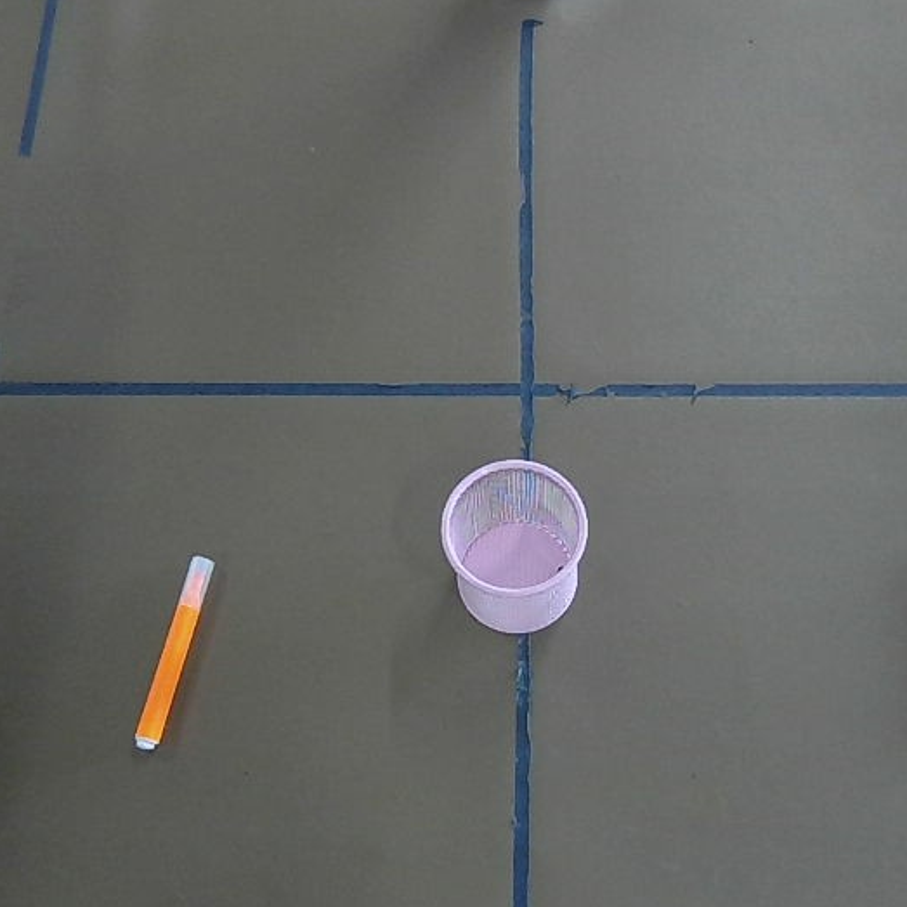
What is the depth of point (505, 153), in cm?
97.5
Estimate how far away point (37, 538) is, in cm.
85.5
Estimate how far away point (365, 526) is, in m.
0.86
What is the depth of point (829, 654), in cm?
82.7
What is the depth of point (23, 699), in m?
0.81
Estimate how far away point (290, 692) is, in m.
0.82
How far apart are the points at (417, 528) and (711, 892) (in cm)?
31.6
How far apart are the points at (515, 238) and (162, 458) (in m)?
0.32
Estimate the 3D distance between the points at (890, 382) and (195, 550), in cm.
52.0
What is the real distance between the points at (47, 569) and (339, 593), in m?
0.20
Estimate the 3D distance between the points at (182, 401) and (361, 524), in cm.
16.8
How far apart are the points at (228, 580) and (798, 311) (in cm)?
46.8
